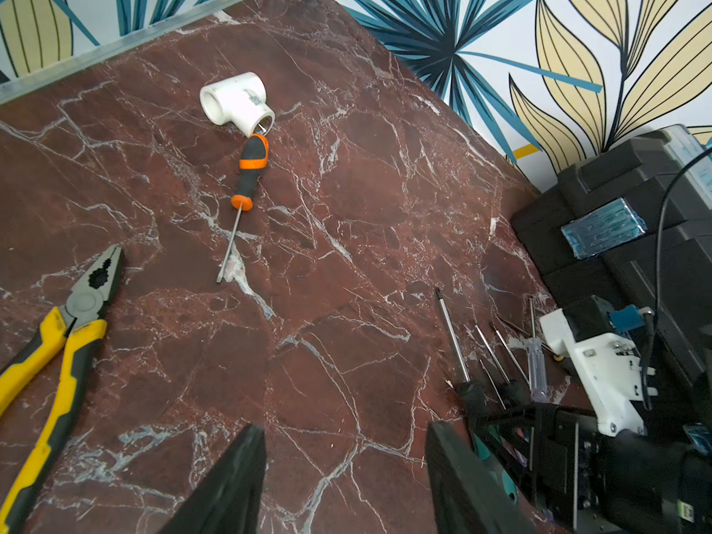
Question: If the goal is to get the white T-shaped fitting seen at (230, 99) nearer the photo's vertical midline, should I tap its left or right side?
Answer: Left.

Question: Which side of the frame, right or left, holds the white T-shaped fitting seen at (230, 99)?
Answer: Left.

